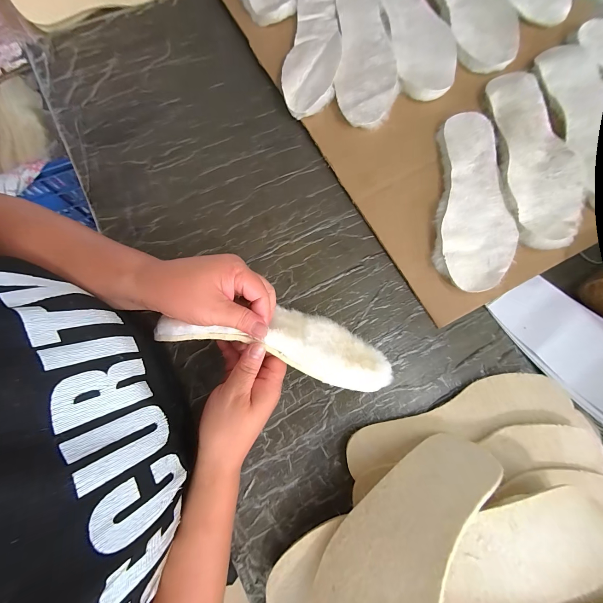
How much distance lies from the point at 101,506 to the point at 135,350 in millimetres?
108

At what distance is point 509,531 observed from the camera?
0.228 metres

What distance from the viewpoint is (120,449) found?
189mm

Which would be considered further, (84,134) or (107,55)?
(107,55)

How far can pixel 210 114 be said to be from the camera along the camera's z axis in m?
0.453

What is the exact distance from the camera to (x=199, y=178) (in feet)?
1.373

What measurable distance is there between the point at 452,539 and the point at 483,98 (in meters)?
0.560

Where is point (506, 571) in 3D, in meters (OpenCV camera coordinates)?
(0.163, 0.214, 0.217)

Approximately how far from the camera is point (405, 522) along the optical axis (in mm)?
236

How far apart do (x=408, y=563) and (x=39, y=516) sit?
25.7cm

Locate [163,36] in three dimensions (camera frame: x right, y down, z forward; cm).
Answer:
(-24.7, -47.4, 48.9)

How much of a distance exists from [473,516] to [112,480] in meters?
0.278

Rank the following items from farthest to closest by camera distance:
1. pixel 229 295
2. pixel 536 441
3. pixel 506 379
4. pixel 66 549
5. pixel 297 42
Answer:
1. pixel 297 42
2. pixel 506 379
3. pixel 536 441
4. pixel 229 295
5. pixel 66 549

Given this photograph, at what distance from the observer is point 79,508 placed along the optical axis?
0.160 m

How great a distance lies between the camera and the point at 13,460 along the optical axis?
0.488ft

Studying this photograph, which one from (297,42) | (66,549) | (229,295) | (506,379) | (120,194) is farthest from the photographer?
(297,42)

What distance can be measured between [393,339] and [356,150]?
29.6 centimetres

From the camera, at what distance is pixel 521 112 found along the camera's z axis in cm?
39.3

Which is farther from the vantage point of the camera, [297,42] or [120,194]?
[297,42]

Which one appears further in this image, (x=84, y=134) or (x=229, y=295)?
(x=84, y=134)

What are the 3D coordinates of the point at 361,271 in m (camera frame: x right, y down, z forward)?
(0.084, -0.042, 0.387)

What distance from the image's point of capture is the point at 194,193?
16.16 inches

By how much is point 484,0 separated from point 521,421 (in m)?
0.623
